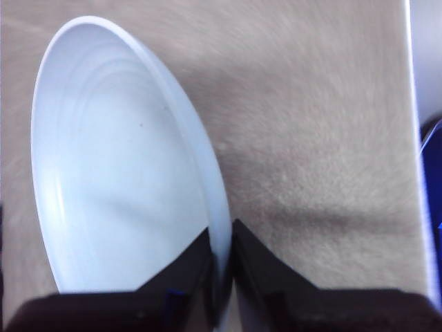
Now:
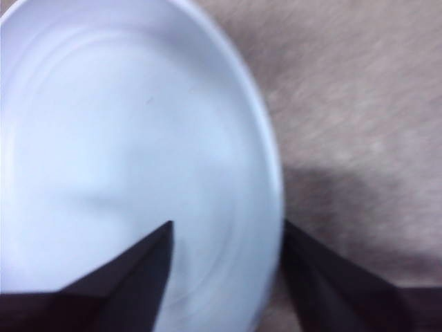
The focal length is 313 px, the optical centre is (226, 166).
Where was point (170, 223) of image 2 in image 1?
on the gripper
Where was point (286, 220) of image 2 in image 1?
[238, 224]
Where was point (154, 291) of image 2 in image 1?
on the gripper
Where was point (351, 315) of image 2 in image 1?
on the gripper
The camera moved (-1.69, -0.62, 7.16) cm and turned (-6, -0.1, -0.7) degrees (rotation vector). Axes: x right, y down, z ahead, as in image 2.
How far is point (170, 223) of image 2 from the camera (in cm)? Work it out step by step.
Same point in image 1: it moves with the camera, so can't triangulate
Estimated depth ≈ 12.7 cm
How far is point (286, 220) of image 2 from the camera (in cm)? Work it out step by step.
Same point in image 1: (238, 224)
Lens distortion: small
Without the rotation = (238, 224) rotated by (6, 0.1, 0.7) degrees = (238, 191)
Disparity in x = 238 − 286 = -48 px
Pixels from centre = 238 − 226 = 12 px
Depth = (focal length × move right − pixels from centre × move ahead) ÷ disparity = (313 × (-1.69) − 12 × 7.16) ÷ (-48) = (-528.97 − 85.92) ÷ (-48) = -614.89 ÷ (-48) = 12.8 cm
